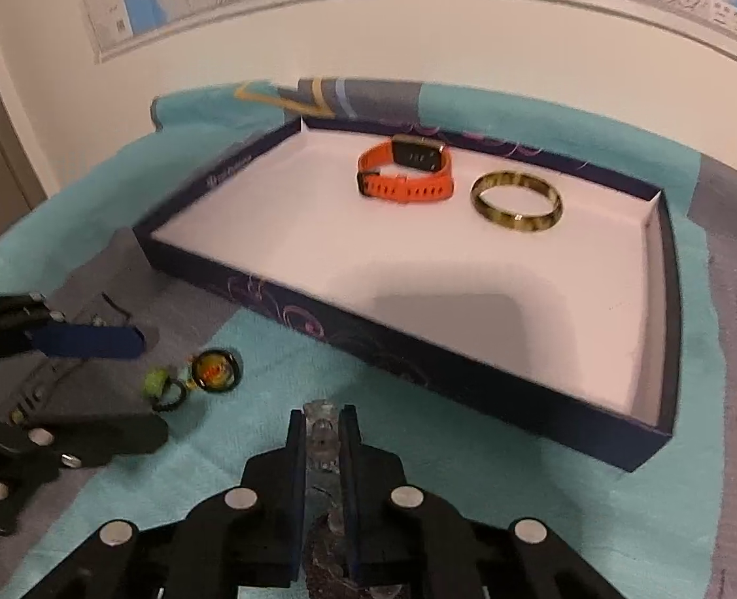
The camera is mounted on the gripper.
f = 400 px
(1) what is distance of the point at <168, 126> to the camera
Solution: 51.1 centimeters from the camera.
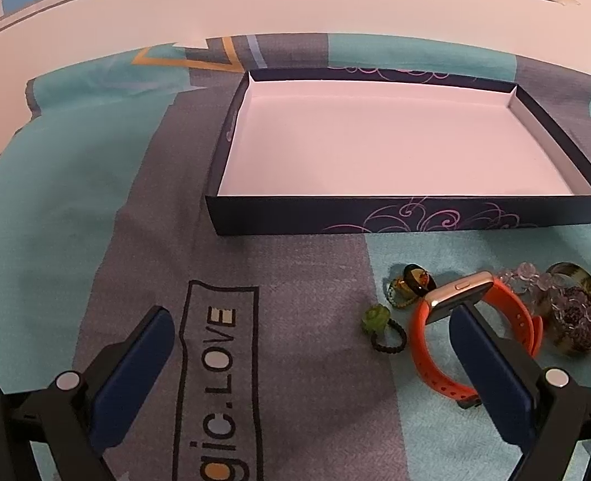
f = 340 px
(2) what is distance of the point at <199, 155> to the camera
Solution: 26.1 centimeters from the camera.
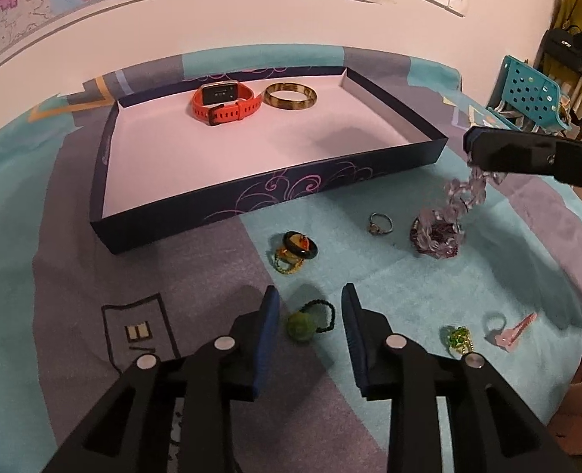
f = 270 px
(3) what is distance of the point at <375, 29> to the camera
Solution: 34.6 centimeters from the camera.
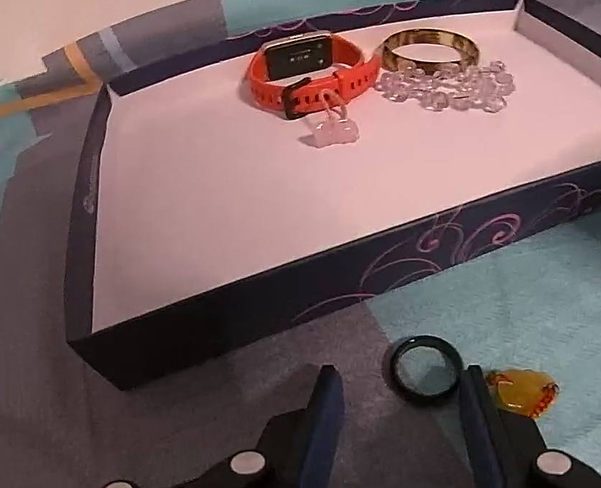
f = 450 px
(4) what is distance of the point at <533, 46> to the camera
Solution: 26.5 centimeters from the camera.
